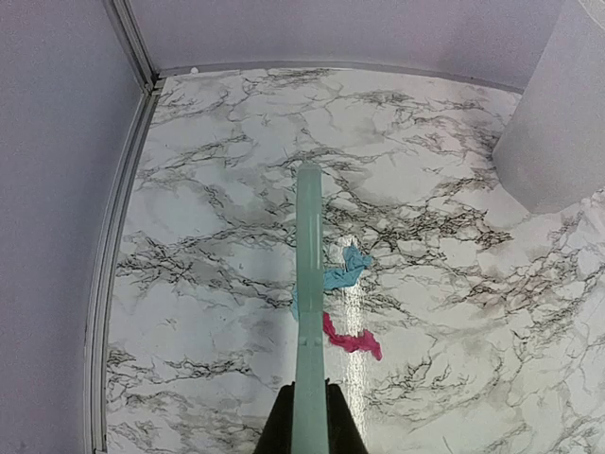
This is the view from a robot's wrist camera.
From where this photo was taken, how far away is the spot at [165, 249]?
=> 378 mm
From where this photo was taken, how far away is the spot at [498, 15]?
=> 396 mm
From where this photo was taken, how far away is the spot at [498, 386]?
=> 321 mm
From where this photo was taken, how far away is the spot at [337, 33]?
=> 473 mm
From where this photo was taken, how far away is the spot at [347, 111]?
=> 469 mm
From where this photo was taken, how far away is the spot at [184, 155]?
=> 431 mm
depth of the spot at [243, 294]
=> 361 mm
